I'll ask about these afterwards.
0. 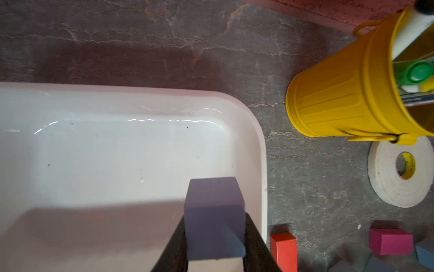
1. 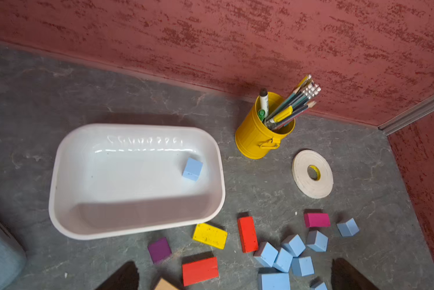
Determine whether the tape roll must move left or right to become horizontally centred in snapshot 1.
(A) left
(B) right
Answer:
A
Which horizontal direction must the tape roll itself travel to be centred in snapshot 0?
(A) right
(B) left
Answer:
B
